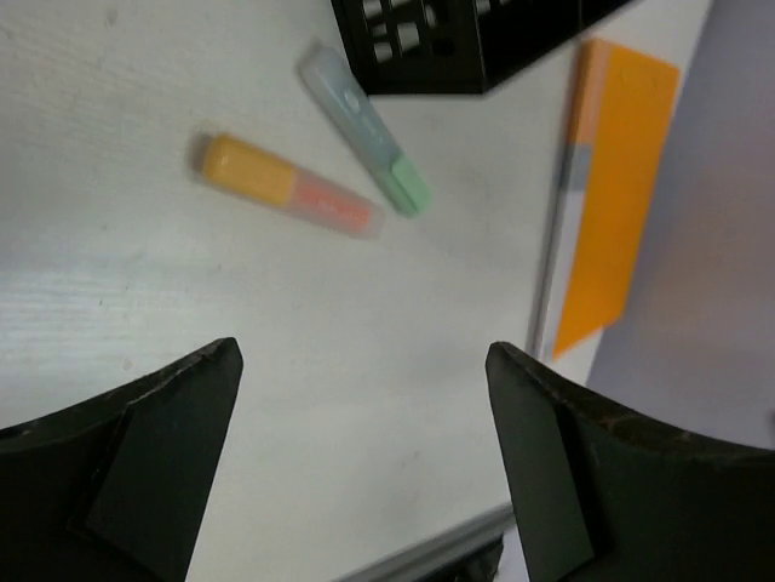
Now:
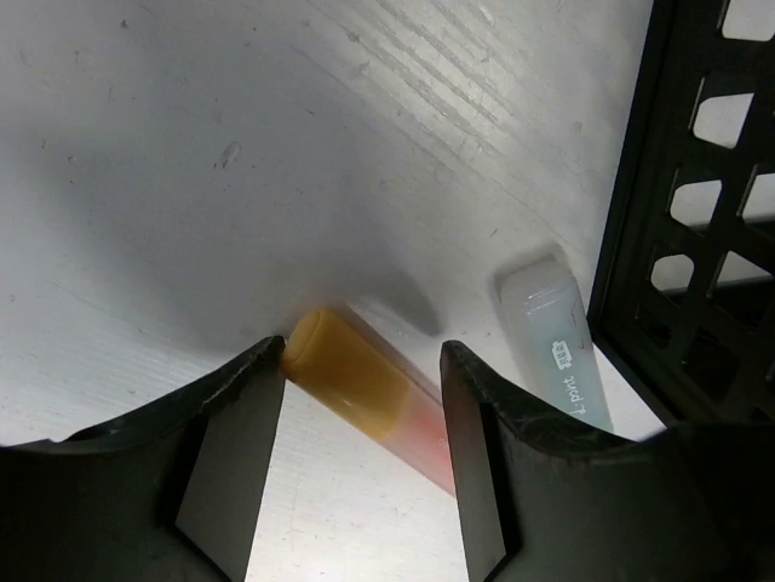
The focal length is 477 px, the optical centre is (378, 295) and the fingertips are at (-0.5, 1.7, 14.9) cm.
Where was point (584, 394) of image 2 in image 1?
[375, 126]
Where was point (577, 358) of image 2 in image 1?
[360, 97]
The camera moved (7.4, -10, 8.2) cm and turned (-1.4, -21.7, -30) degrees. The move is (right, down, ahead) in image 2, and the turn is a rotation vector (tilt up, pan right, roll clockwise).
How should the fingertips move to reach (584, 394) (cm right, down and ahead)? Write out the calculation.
In image 1: (375, 126)
Lens distortion: small
With the camera's turn undone = (375, 126) rotated by (1.4, 21.7, 30) degrees = (659, 168)
Disparity in y = 168 − 394 = -226 px
Pixels from centre = 168 − 295 = -127 px
Depth = (focal length × move down − pixels from centre × move ahead) ÷ disparity = (477 × (-10) − (-127) × 8.2) ÷ (-226) = (-4770 − (-1041.4)) ÷ (-226) = -3728.6 ÷ (-226) = 16.5 cm
Right of the camera = (x − centre x) × depth ÷ focal length = (584 − 378) × 16.5 ÷ 477 = 7.1 cm
Down from the camera = (y − centre y) × depth ÷ focal length = (394 − 295) × 16.5 ÷ 477 = 3.4 cm
Offset = (right, down, depth) − fingertips = (7.1, 3.4, 16.5) − (-0.5, 1.7, 14.9) = (7.6, 1.7, 1.6) cm
Is that point where the fingertips would close? no
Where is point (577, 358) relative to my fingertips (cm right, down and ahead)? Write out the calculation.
In image 1: (360, 97)
Lens distortion: small
With the camera's turn undone = (360, 97) rotated by (1.4, 21.7, 30) degrees = (660, 132)
Disparity in y = 132 − 358 = -226 px
Pixels from centre = 132 − 295 = -163 px
Depth = (focal length × move down − pixels from centre × move ahead) ÷ disparity = (477 × (-10) − (-163) × 8.2) ÷ (-226) = (-4770 − (-1336.6)) ÷ (-226) = -3433.4 ÷ (-226) = 15.2 cm
Right of the camera = (x − centre x) × depth ÷ focal length = (577 − 378) × 15.2 ÷ 477 = 6.3 cm
Down from the camera = (y − centre y) × depth ÷ focal length = (358 − 295) × 15.2 ÷ 477 = 2.0 cm
Offset = (right, down, depth) − fingertips = (6.3, 2.0, 15.2) − (-0.5, 1.7, 14.9) = (6.8, 0.3, 0.3) cm
Is that point where the fingertips would close? no
